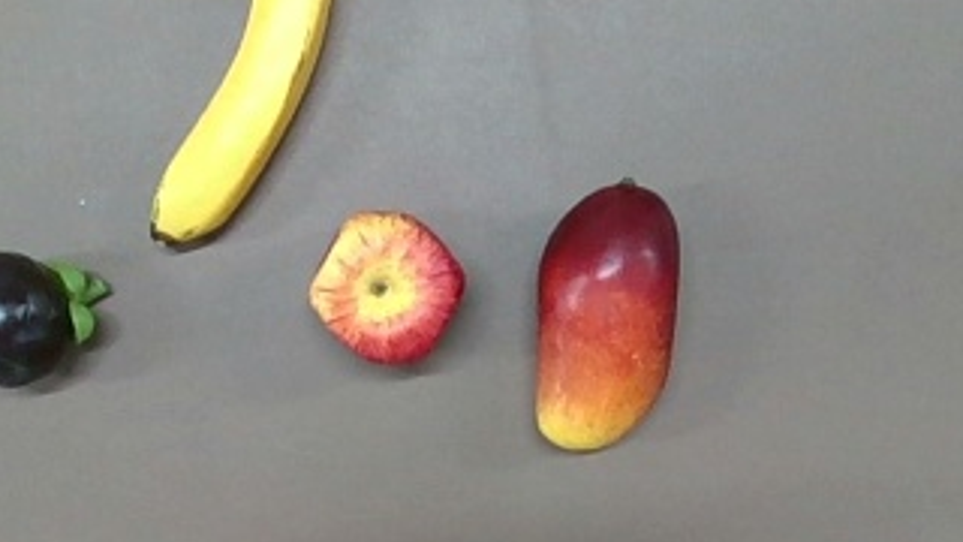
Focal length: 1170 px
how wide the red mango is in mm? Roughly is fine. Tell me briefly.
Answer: Just about 60mm.
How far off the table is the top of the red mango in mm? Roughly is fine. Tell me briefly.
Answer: Its top is 56mm up.
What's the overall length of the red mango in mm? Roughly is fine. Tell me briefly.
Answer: Around 116mm, longest side.
